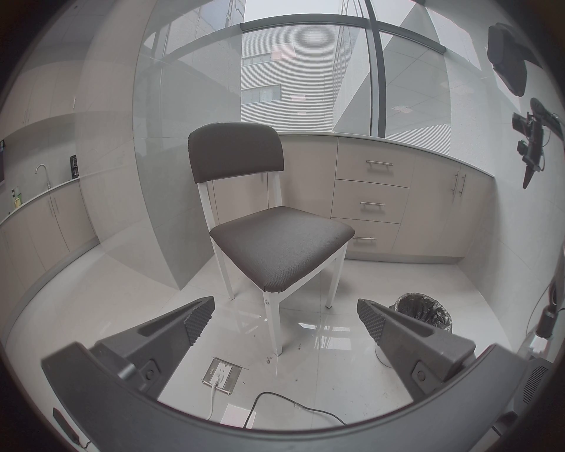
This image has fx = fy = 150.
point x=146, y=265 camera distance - 72 centimeters
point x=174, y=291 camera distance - 73 centimeters
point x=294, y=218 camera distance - 56 centimeters
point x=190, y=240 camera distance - 82 centimeters
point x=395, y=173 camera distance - 68 centimeters
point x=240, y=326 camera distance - 59 centimeters
